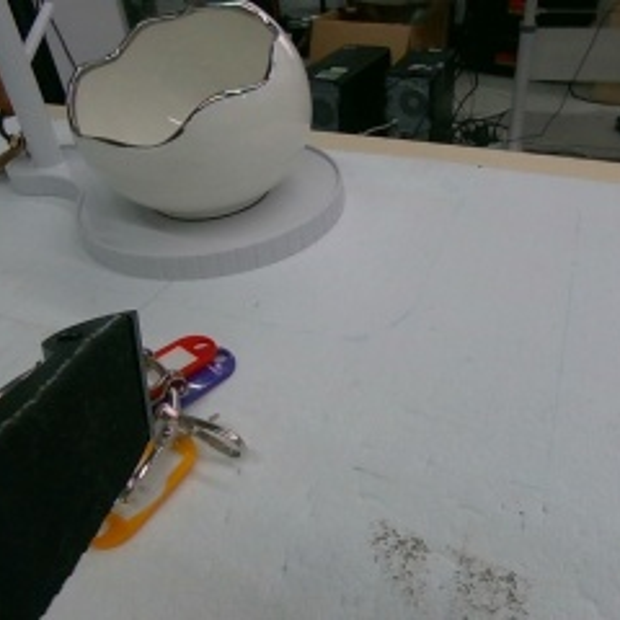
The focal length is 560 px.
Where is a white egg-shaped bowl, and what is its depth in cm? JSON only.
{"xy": [158, 153], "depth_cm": 27.2}
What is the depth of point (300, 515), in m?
0.189
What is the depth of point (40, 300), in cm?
29.5
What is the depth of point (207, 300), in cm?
28.8
